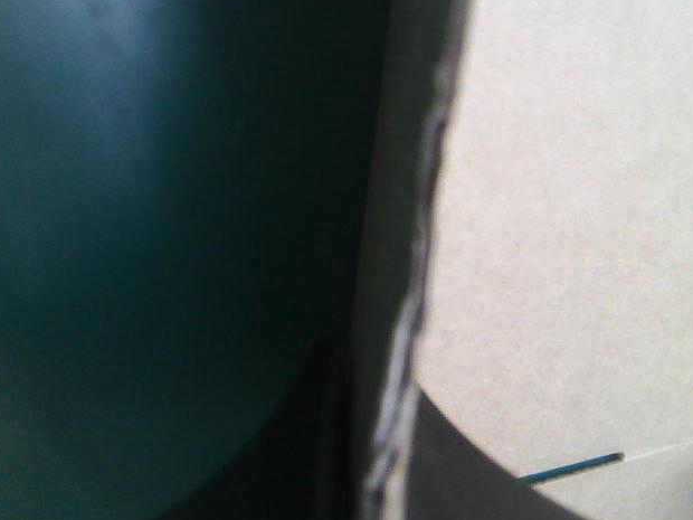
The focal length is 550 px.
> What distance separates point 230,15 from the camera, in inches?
4.5
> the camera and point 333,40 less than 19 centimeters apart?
yes
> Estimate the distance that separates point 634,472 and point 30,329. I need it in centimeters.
21.6
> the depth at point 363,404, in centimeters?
9.7
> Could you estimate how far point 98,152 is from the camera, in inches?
4.4
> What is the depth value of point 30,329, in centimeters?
11.7
